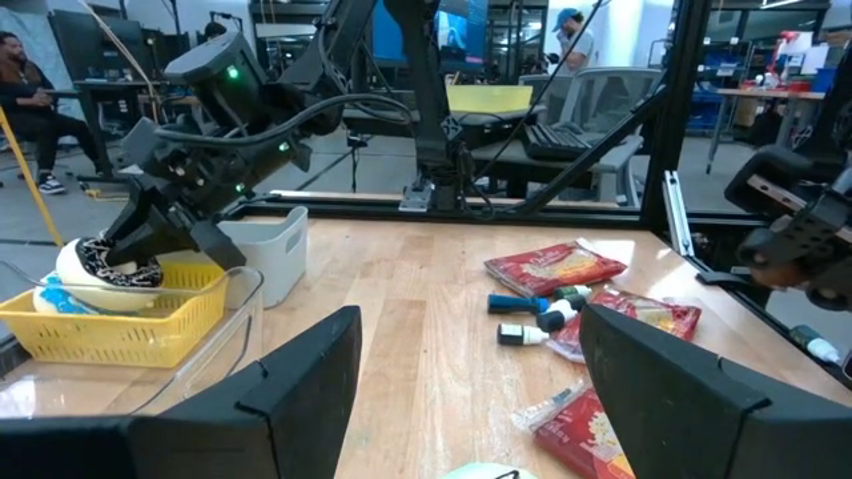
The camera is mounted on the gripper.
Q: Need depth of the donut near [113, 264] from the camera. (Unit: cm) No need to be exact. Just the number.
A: 39
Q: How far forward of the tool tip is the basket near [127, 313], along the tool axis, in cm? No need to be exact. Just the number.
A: 24
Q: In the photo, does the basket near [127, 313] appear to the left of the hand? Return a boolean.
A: true
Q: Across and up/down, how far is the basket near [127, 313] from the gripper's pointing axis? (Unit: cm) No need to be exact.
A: left by 28 / down by 13
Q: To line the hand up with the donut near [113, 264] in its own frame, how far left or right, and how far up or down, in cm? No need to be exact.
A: left by 30 / down by 9
